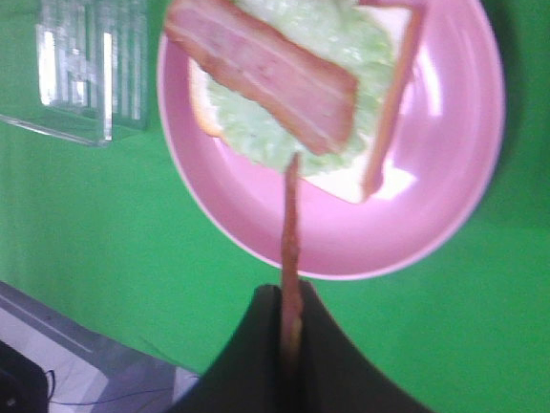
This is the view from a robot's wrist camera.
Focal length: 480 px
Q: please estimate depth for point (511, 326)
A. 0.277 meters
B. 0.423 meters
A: A
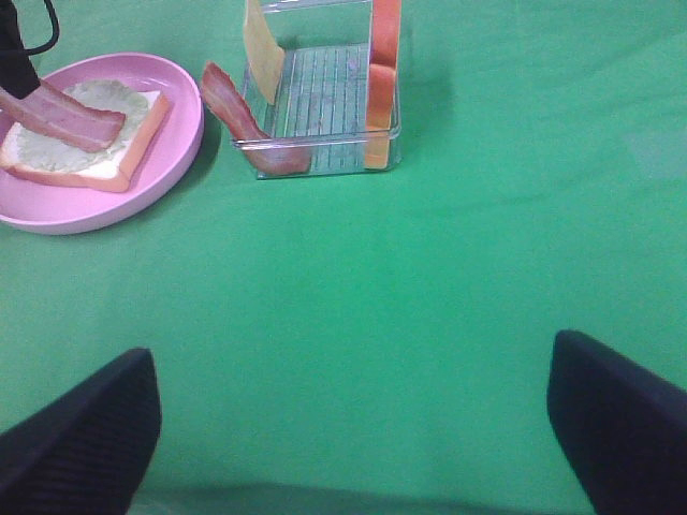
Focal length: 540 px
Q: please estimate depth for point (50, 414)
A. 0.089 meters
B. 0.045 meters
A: A
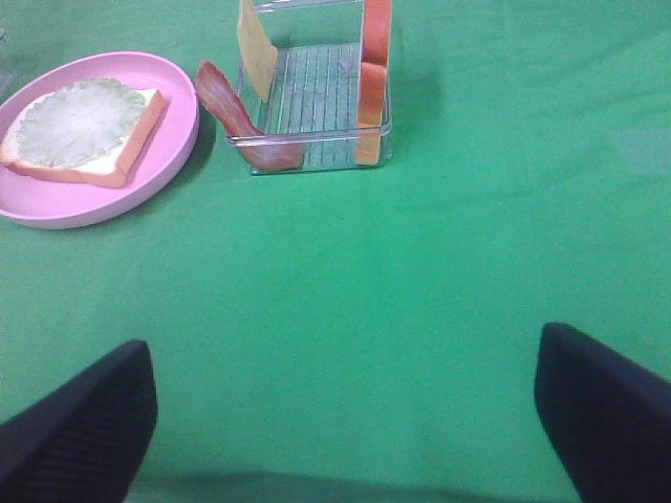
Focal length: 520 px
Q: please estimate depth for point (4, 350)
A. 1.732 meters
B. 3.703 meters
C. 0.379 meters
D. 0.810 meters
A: C
